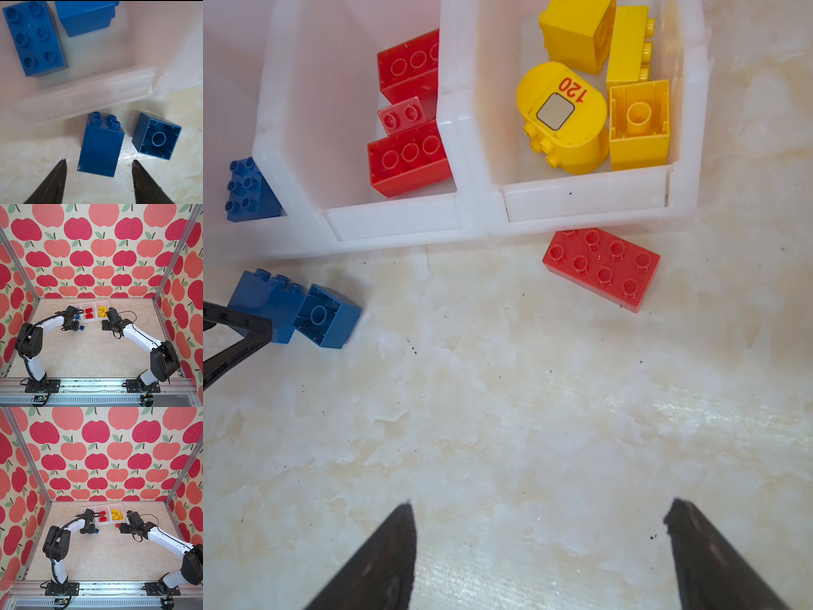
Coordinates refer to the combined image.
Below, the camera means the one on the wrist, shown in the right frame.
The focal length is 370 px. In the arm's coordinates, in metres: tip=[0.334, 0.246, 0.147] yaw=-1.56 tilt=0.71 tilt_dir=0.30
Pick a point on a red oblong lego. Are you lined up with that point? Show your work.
Red oblong lego: at (601, 269)
Spot straight below the gripper: (595, 459)
Offset right in the picture ≈ 0.009 m
Offset up in the picture ≈ 0.102 m
Picture right, in the arm's axes = (cos(yaw), sin(yaw)) = (cos(-1.56), sin(-1.56)) = (0.011, -1.000)
Picture up, in the arm's axes = (-sin(yaw), cos(yaw)) = (1.000, 0.011)
Move = offset right · picture right + offset up · picture up = 0.009 · (0.011, -1.000) + 0.102 · (1.000, 0.011) = (0.102, -0.008) m
Goal = tip + move = (0.334, 0.246) + (0.102, -0.008) = (0.436, 0.238) m
Distance to move = √(0.102² + (-0.008)²) = 0.102 m
Lined up (within 0.02 m)? 0.102 ≥ 0.02, so no
